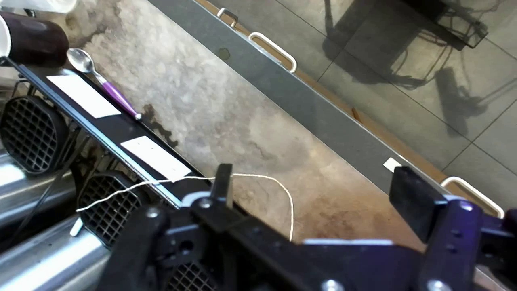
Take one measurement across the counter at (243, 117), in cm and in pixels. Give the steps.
Actual size ≈ 20.6 cm
Opposite edges: (202, 173), (281, 67)
Size in the image = sqrt((281 - 202)^2 + (173 - 67)^2) = 132 px
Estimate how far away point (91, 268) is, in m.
0.429
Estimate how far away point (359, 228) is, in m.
0.424
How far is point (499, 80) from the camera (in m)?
1.056
